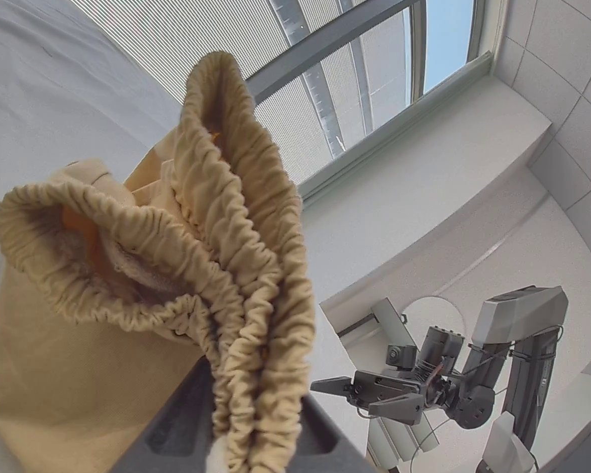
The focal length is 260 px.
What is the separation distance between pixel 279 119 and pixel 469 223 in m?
2.205

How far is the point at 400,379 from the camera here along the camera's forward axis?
292 millimetres

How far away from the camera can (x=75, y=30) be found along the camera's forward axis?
0.362 meters

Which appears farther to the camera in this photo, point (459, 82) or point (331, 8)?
point (459, 82)

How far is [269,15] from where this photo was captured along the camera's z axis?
3.375 ft

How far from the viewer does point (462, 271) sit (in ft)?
8.079

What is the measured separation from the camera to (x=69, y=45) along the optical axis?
307 millimetres

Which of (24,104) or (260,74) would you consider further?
(260,74)

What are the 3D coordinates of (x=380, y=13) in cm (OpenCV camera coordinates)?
(54.8, -122.5, 117.6)

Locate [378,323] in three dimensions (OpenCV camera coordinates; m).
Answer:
(0.775, 0.795, 2.361)

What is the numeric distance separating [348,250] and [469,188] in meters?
1.113

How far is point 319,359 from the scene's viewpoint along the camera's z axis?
640 mm

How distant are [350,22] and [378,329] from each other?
7.985 feet

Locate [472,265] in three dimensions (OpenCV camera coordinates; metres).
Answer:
(1.792, 0.296, 2.449)

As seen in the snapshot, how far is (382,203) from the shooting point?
2.081 metres

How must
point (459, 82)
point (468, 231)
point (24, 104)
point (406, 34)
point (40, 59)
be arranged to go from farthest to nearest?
point (468, 231) → point (459, 82) → point (406, 34) → point (40, 59) → point (24, 104)

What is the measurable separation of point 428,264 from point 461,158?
1050 millimetres

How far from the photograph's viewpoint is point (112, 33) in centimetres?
68.6

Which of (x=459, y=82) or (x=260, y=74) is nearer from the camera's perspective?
(x=260, y=74)

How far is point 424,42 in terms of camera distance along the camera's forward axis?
1636 mm

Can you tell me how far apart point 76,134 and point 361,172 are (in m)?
2.122

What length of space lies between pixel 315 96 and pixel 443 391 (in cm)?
160.8

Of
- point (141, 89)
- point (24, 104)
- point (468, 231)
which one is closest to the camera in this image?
point (24, 104)
